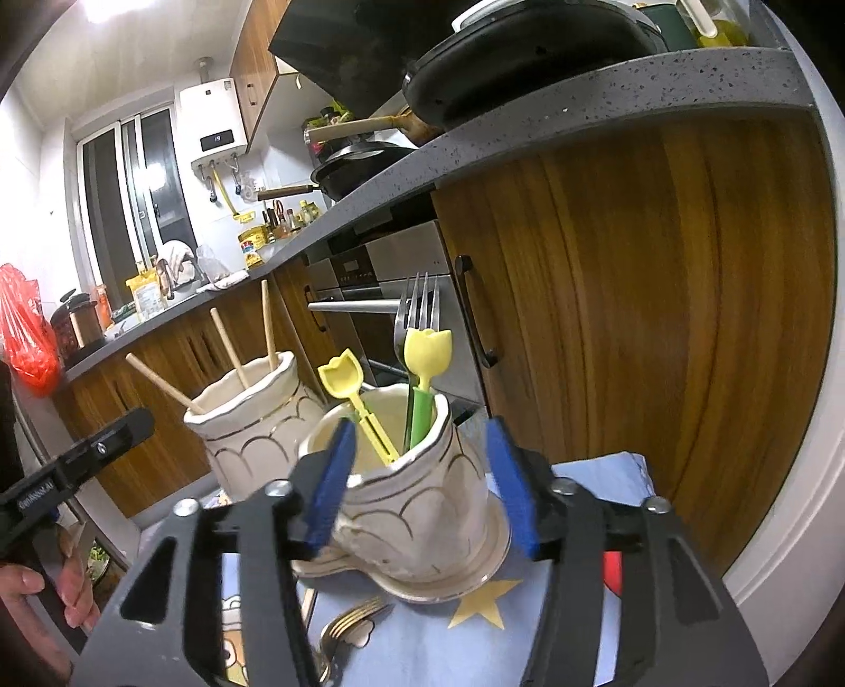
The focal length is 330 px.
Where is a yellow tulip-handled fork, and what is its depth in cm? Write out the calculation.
Pixel: (426, 344)
Edge pixels: (404, 360), (450, 360)
Size in the image = 450 - 404 = 46 px
Real size ~ 2.3 cm
Distance from the camera = focal length * real size / size in the image = 330 * 2.3 / 46 = 16.5 cm
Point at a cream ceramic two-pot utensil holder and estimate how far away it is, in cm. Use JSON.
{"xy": [253, 430], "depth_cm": 15.2}
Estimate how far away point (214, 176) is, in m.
1.406
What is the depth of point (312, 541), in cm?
6.2
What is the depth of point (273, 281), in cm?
124.7
